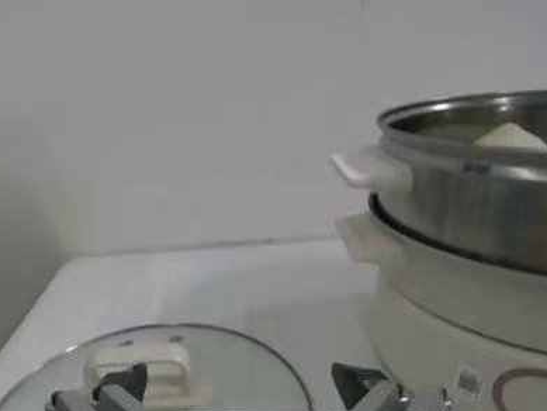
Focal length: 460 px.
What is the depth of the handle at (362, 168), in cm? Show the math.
Actual span: about 5.5 cm
Edges: (336, 168), (411, 168)
Apparent span = 411 - 336 = 75 px
Depth = focal length * actual span / apparent span = 460 * 5.5 / 75 = 33.7 cm
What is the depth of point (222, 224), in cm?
71.4
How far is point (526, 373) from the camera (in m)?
0.298
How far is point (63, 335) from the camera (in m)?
0.529
